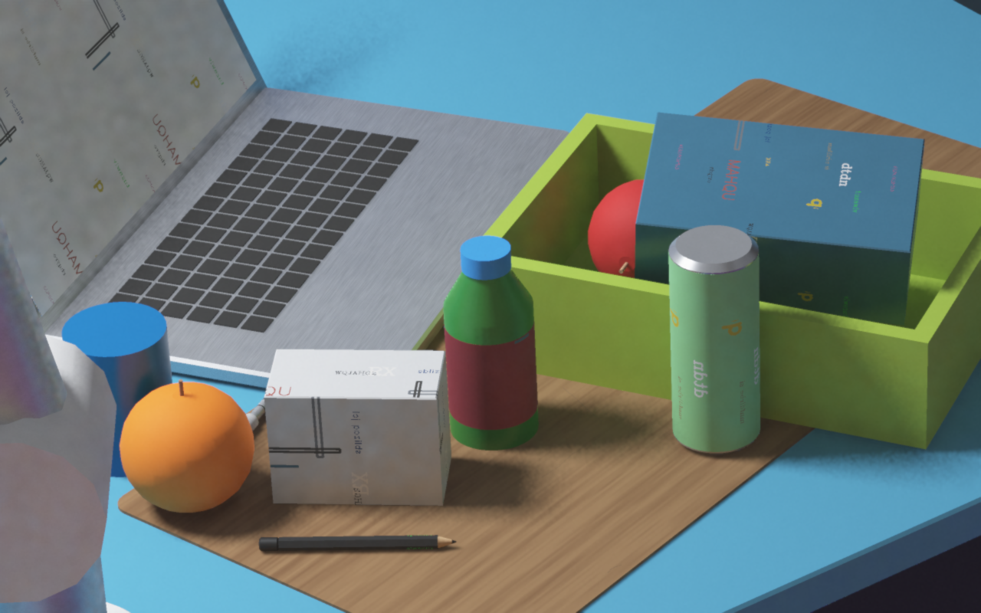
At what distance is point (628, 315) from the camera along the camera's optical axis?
7.757 feet

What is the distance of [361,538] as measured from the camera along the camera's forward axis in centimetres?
225.5

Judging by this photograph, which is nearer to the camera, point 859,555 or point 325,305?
point 859,555

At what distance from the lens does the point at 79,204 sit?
8.265 feet

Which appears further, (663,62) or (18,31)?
(663,62)

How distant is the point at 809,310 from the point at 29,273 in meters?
0.504

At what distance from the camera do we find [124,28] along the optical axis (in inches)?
102.48

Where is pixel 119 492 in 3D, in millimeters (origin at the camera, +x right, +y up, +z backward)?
(-223, -112, -2326)

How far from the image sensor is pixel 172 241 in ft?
8.370

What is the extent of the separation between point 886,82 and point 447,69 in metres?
0.314

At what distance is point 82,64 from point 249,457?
38.9cm

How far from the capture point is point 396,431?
2268mm

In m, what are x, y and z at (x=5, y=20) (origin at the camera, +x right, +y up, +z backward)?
(-0.313, 0.185, -2.493)

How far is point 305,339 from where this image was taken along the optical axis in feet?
8.007

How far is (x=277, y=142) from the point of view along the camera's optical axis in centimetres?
266.5

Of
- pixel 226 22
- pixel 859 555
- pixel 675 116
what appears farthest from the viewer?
pixel 226 22

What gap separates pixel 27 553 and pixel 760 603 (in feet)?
1.444

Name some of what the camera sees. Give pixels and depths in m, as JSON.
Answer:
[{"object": "can", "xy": [715, 339], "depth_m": 2.281}, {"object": "laptop", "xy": [232, 188], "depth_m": 2.610}]
